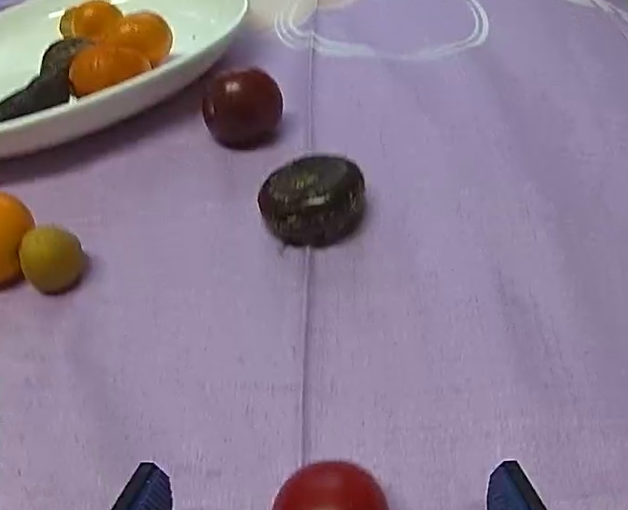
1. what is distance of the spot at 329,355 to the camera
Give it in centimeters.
18.0
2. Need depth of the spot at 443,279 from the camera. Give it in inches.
7.9
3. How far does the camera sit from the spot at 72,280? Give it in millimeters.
203
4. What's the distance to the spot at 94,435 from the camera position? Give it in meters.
0.161
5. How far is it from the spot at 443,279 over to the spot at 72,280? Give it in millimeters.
141
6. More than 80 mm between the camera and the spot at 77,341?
Yes
